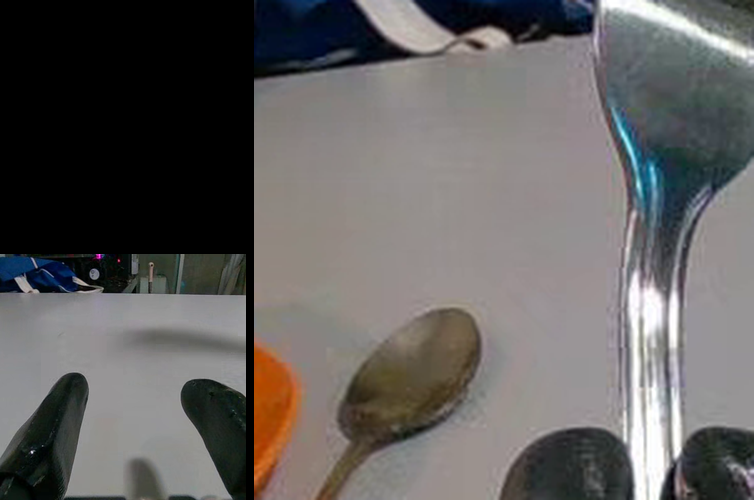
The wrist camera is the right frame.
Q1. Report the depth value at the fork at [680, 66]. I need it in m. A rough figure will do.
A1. About 0.12 m

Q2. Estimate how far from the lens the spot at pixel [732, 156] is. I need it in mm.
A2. About 121 mm

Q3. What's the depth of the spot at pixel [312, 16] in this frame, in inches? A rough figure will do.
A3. About 34 in

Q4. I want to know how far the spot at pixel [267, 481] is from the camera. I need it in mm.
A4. About 293 mm

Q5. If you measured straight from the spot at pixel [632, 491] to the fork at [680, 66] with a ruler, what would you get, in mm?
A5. About 55 mm

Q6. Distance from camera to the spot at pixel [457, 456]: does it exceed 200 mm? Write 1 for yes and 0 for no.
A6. 1

